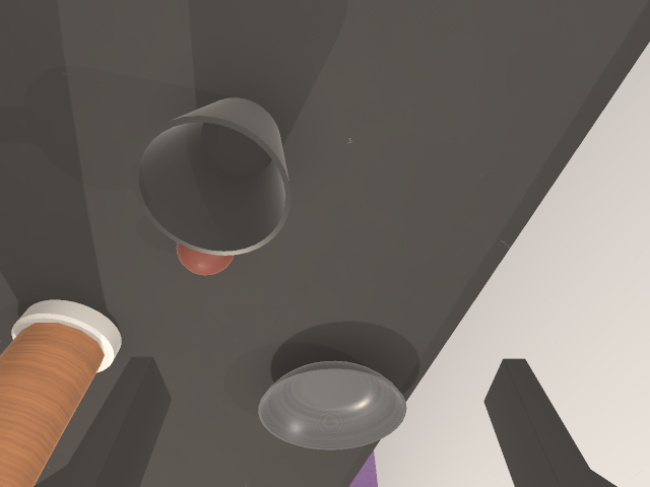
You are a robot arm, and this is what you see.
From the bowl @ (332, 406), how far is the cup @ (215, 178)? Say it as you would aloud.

thirty-two centimetres

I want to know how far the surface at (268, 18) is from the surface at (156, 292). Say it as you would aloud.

twenty-five centimetres

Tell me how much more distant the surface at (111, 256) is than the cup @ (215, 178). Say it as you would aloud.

six centimetres

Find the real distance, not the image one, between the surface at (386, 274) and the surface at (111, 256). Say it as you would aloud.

twenty-four centimetres

